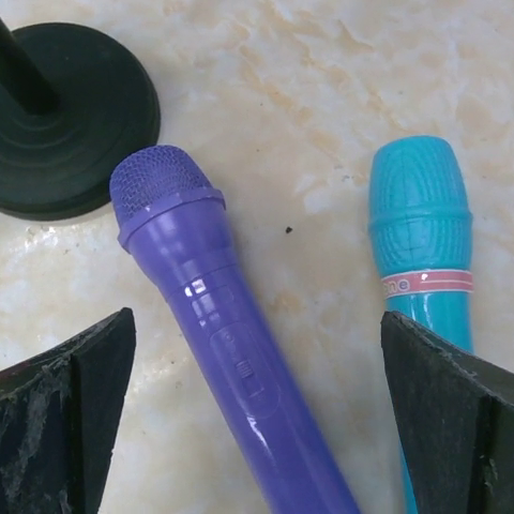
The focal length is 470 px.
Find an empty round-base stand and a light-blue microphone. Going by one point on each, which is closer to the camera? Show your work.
Empty round-base stand: pixel (46, 118), depth ≈ 22.7 cm
Light-blue microphone: pixel (421, 225), depth ≈ 19.1 cm
Depths: 19.1 < 22.7
Closer: light-blue microphone
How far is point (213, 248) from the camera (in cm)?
19.1
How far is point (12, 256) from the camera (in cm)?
22.9
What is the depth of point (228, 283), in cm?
19.2
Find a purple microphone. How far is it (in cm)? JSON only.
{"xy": [228, 343], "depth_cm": 18.5}
